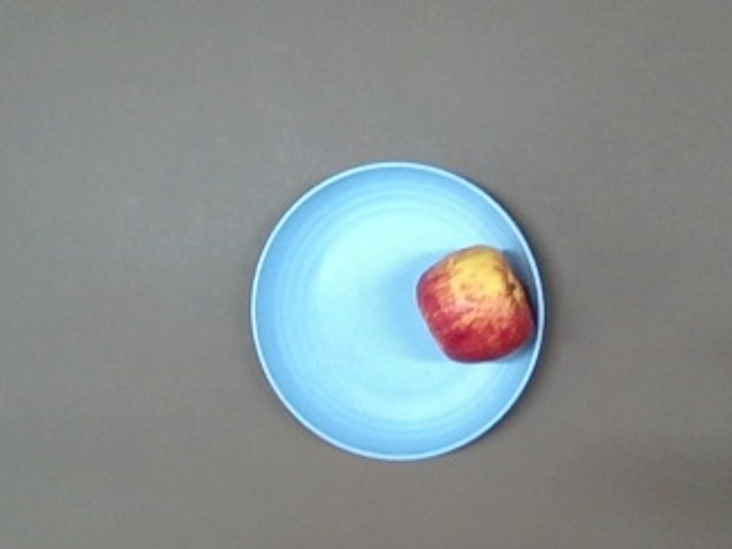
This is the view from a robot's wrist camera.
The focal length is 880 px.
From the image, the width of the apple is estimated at 0.06 m.
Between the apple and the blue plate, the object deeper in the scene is the blue plate.
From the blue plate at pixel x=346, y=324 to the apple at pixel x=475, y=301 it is 0.12 m.
